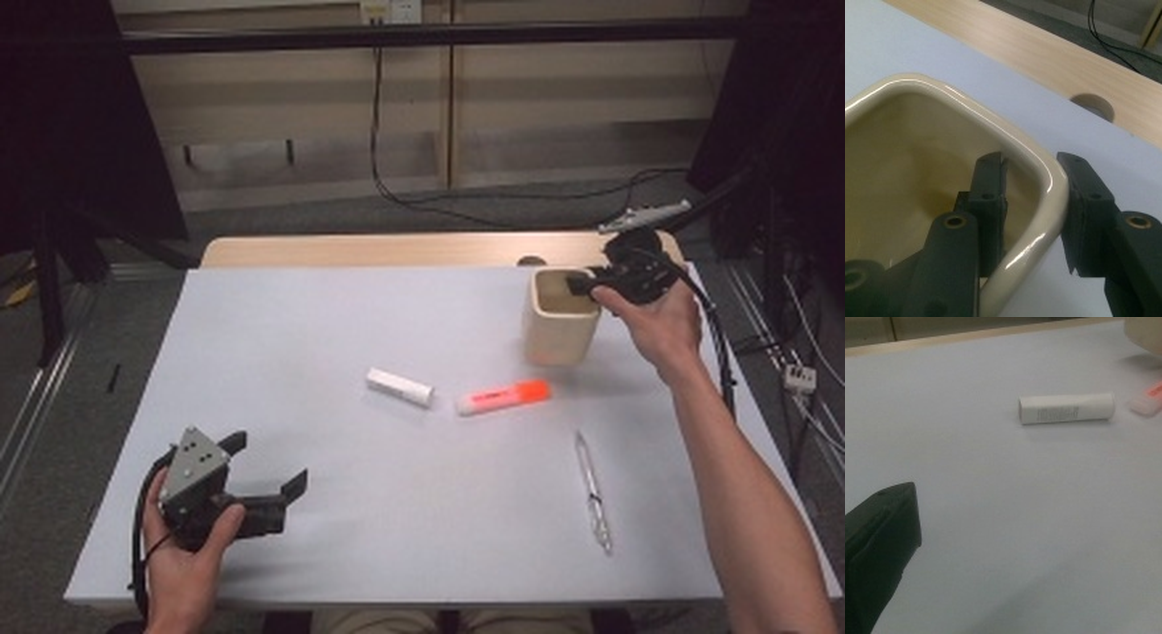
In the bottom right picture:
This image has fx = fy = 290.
### The white tube at (1066, 410): how wide?
~24 mm

### In the real world, how long is the white tube at (1066, 410)?
~90 mm

